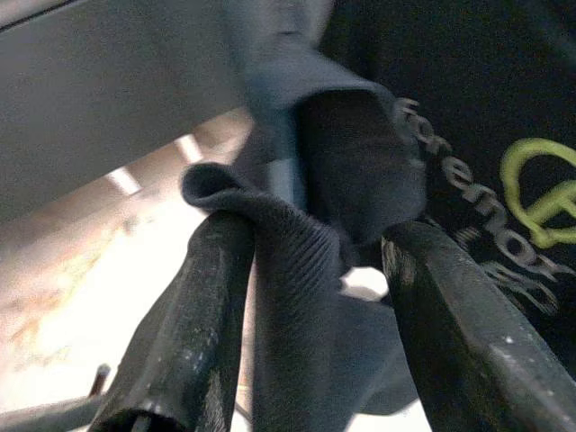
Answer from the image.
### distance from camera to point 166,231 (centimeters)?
About 93.7 centimeters

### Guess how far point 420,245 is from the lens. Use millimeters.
About 77 millimeters

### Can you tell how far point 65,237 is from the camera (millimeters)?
About 951 millimeters

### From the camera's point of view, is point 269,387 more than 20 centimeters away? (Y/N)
N

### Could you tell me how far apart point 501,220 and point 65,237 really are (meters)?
About 1.011 meters

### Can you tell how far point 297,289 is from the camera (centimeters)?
About 9.0 centimeters

